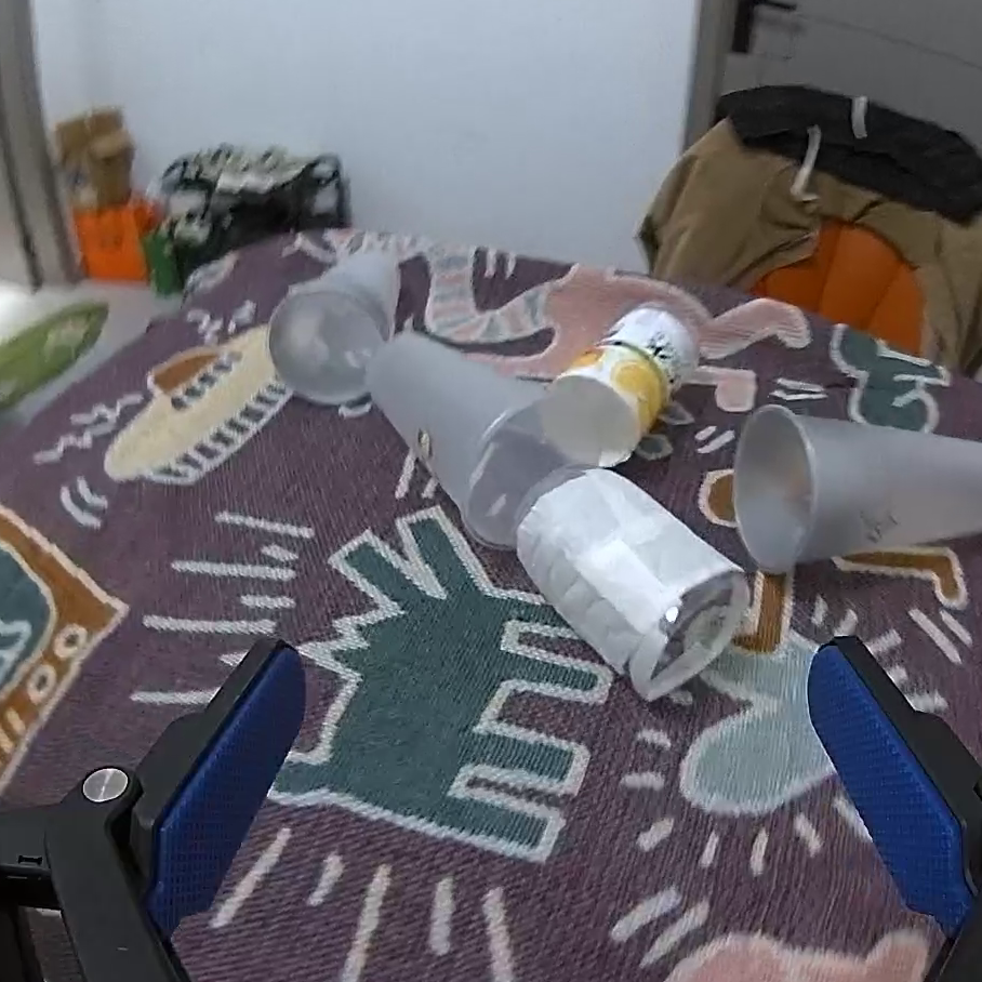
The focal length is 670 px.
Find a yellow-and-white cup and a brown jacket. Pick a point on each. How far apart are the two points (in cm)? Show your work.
Yellow-and-white cup: at (633, 384), depth ≈ 38.0 cm
Brown jacket: at (848, 206), depth ≈ 92.5 cm
Gap in the image plane ≈ 55.1 cm
Depth gap = 92.5 - 38.0 = 54.5 cm
Straight-line distance = √(gap in the image plane² + depth gap²) = √(55.1² + 54.5²) = 77.5 cm
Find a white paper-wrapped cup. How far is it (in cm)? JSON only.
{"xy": [633, 571], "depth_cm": 26.7}
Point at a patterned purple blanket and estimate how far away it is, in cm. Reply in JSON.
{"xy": [381, 800], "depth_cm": 24.2}
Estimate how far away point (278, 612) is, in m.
0.311
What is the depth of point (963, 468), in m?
0.339
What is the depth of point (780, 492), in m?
0.340
